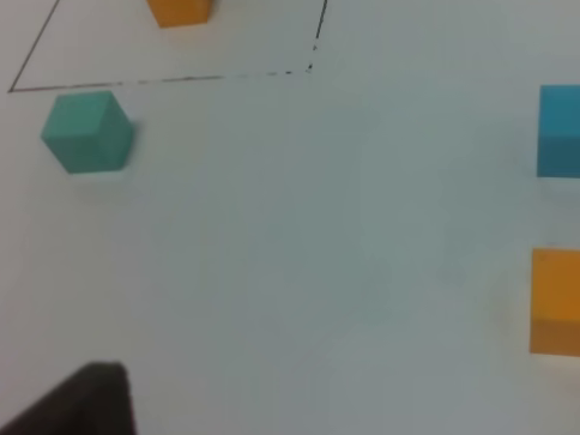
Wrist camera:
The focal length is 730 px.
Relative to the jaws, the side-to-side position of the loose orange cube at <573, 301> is 10.5 cm right.
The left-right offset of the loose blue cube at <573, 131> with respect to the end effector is 12.6 cm right.
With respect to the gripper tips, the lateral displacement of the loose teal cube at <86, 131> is 17.0 cm left.
